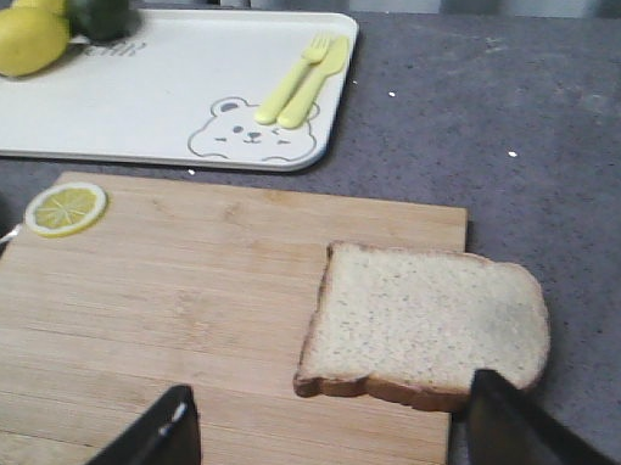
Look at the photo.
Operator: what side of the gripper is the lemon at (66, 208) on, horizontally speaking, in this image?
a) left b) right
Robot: a) left
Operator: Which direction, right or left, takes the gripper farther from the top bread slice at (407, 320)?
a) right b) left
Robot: b) left
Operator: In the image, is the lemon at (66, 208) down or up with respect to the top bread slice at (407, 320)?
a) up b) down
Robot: a) up
